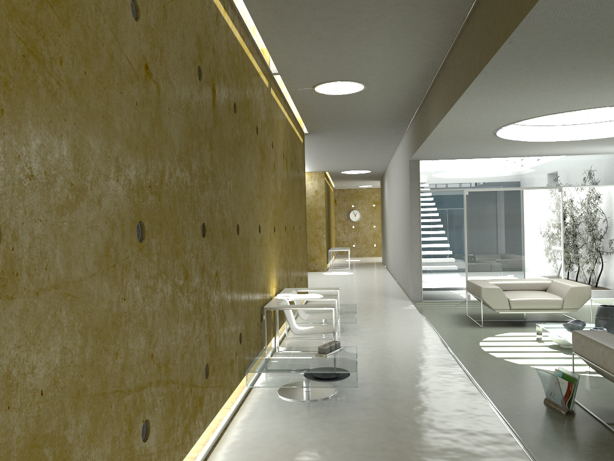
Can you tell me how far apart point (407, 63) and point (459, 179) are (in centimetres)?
449

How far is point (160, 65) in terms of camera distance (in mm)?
2703

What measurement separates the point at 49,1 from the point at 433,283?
923cm

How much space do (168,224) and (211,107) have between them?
1.22 meters

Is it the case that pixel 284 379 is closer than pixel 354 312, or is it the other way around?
pixel 284 379

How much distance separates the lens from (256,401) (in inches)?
176

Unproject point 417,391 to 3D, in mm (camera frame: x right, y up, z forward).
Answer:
(961, -1406, 4643)

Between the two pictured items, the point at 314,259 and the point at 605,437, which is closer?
the point at 605,437

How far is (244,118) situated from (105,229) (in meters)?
2.88

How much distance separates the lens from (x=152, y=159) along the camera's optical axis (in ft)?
8.37

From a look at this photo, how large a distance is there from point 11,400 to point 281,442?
243cm

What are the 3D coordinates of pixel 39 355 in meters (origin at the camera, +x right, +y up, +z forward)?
(-0.81, -0.38, 1.61)

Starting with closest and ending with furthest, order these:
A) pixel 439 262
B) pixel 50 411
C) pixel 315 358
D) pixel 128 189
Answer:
pixel 50 411
pixel 128 189
pixel 315 358
pixel 439 262

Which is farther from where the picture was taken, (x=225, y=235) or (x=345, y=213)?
(x=345, y=213)

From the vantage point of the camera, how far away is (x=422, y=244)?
10189 mm

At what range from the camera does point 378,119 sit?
919 cm

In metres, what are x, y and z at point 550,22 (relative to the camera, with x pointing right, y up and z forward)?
(1.53, 1.30, 3.33)

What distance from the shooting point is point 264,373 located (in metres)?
4.67

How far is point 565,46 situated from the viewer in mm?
3797

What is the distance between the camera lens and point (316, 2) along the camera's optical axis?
14.3 feet

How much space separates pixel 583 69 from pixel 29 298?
4445 mm

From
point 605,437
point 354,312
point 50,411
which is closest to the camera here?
point 50,411

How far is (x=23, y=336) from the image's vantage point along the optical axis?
1.54 metres
